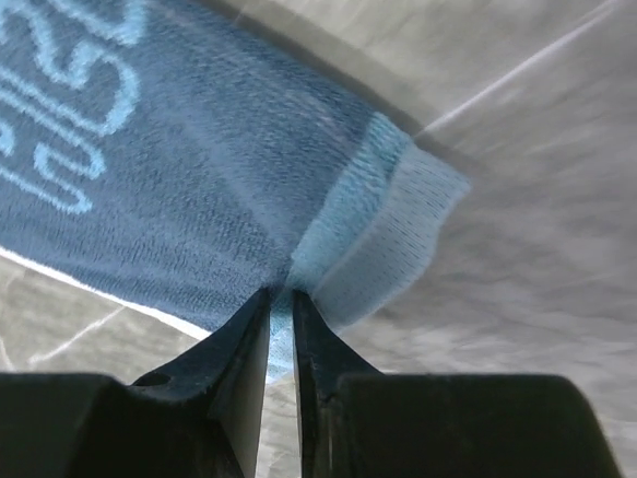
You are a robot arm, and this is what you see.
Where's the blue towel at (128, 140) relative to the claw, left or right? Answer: Left
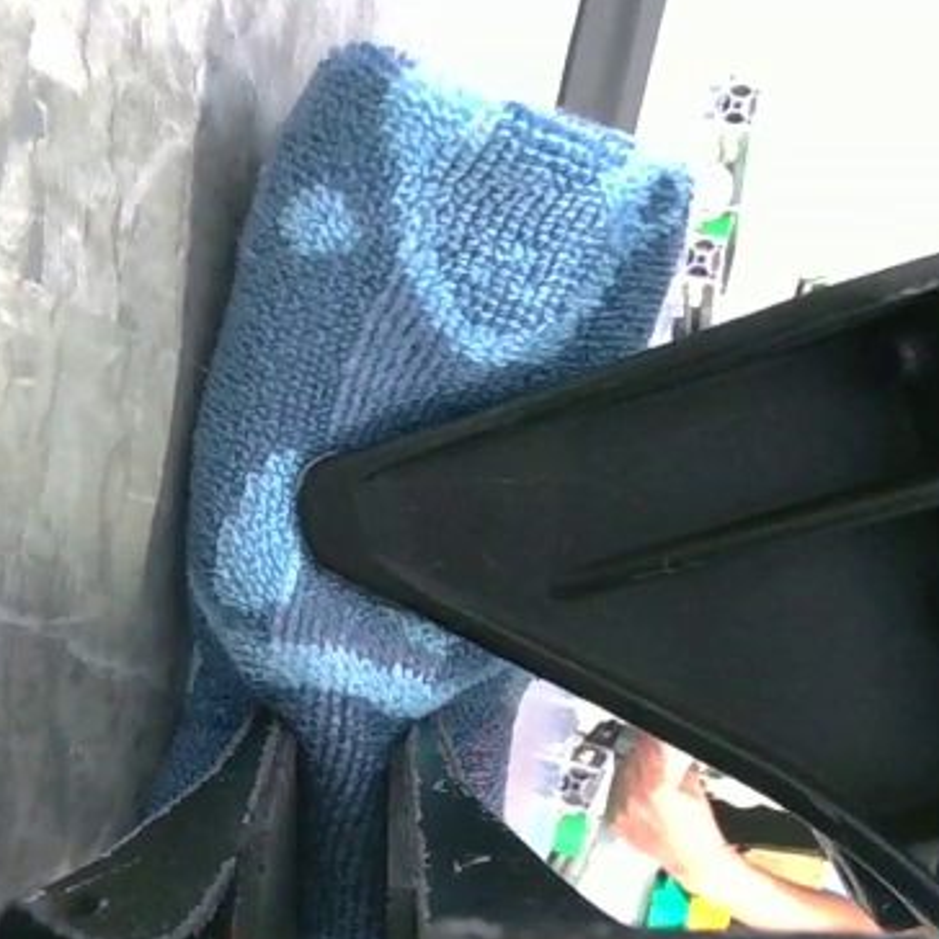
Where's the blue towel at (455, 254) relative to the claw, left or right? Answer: Right
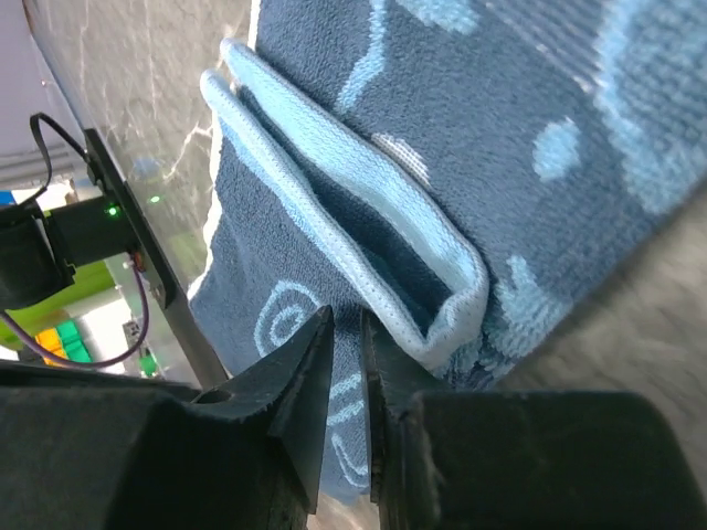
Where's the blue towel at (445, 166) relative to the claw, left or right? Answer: Right
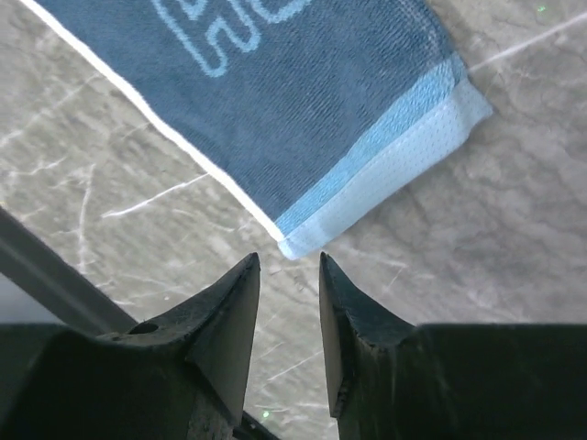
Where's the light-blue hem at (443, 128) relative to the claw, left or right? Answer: Right
